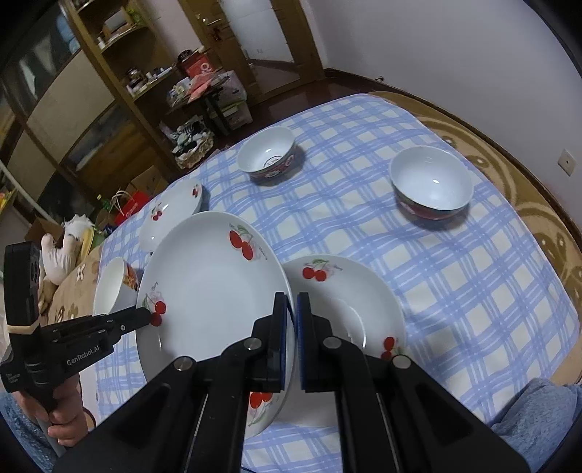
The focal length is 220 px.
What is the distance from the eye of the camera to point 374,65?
1.150m

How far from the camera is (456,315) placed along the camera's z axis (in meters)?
0.177

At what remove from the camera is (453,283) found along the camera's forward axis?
193mm

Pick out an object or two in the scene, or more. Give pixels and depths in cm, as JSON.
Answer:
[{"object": "checked cloth", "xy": [455, 291], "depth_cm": 18.9}, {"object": "cherry plate", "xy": [215, 287], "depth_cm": 18.1}]

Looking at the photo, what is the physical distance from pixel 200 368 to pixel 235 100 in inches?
66.39

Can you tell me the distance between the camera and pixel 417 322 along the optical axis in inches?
7.63

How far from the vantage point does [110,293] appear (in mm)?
364

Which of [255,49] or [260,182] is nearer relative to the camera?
[260,182]

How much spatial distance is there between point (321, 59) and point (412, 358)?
242.6 centimetres

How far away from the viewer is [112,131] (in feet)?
3.256

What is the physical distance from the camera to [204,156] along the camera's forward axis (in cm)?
124.9

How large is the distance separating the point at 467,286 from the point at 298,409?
222mm

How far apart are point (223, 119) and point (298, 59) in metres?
1.076

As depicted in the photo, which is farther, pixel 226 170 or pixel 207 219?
pixel 226 170

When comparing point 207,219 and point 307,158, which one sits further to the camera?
point 307,158

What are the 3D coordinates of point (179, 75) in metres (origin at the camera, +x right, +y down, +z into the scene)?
(-0.744, -1.113, 1.054)

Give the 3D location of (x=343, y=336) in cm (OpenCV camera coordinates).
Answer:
(5.6, 9.9, 21.6)

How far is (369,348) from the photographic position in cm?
19.9
